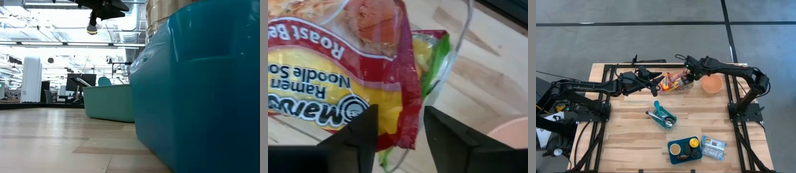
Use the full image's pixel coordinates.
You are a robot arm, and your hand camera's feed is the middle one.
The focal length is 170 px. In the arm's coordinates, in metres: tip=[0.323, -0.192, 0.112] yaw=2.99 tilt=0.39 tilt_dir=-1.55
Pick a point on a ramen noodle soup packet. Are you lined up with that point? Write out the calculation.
Ramen noodle soup packet: pixel (331, 67)
Spot straight below the gripper: (402, 111)
Error right in the image ≈ -0.046 m
Error up in the image ≈ 0.029 m
Image right, in the arm's axes = (cos(yaw), sin(yaw)) = (cos(2.99), sin(2.99)) = (-0.989, 0.151)
Image up, in the arm's axes = (-sin(yaw), cos(yaw)) = (-0.151, -0.989)
Move = error right × image right + error up × image up = -0.046 × (-0.989, 0.151) + 0.029 × (-0.151, -0.989) = (0.041, -0.036) m
New position = tip + move = (0.323, -0.192) + (0.041, -0.036) = (0.364, -0.228) m
Distance to move = √(0.041² + (-0.036)²) = 0.055 m
Lined up (within 0.02 m)? 0.055 ≥ 0.02, so no
